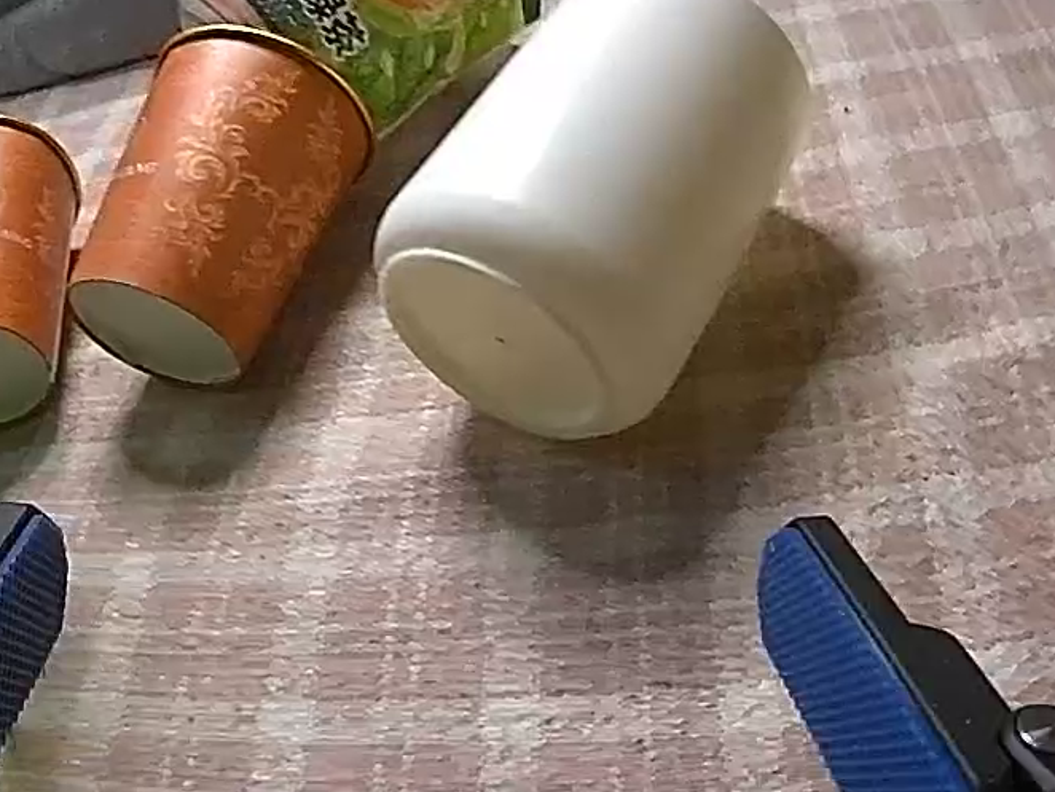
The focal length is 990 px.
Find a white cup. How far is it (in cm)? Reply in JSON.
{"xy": [561, 247], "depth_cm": 17.2}
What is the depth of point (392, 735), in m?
0.173
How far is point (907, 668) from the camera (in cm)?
7.9
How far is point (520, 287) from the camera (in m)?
0.174
